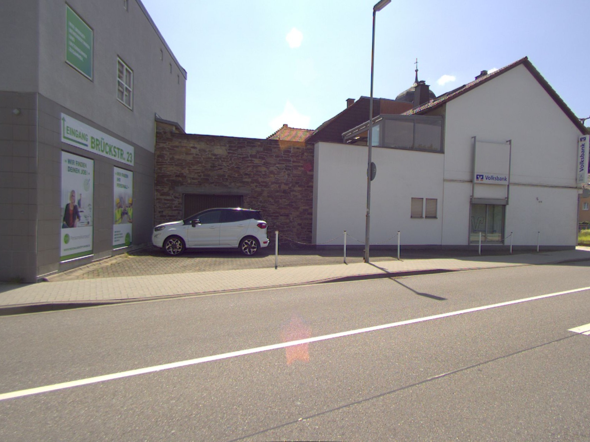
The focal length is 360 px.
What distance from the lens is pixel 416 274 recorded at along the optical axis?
959cm

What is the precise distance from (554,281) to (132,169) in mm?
13186

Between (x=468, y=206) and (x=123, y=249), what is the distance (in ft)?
51.2

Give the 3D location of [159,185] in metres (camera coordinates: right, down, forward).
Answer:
(-5.43, -1.39, 14.78)

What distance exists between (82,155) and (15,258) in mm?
3161

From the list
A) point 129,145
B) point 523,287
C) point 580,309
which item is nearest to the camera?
point 580,309

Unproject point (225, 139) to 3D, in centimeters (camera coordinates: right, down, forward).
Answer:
(-288, -325, 1527)

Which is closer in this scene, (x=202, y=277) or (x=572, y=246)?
(x=202, y=277)

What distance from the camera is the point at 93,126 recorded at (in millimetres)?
10011

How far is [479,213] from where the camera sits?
19.1 metres

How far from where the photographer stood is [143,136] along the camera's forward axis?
13.9m

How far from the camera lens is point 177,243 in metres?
12.8

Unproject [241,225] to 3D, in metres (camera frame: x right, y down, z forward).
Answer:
(-1.85, 0.14, 12.77)

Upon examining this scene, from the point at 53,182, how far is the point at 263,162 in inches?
341

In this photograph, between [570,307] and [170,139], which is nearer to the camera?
[570,307]

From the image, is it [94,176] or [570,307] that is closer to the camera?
[570,307]

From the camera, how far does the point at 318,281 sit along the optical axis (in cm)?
847

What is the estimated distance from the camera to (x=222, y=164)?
15320 mm

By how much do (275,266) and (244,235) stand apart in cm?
306

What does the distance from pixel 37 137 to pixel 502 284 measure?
1071 centimetres

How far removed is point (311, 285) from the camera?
7868mm

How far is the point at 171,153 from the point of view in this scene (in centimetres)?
1484

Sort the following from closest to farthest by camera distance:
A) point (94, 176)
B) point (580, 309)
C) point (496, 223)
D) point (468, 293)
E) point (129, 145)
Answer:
1. point (580, 309)
2. point (468, 293)
3. point (94, 176)
4. point (129, 145)
5. point (496, 223)
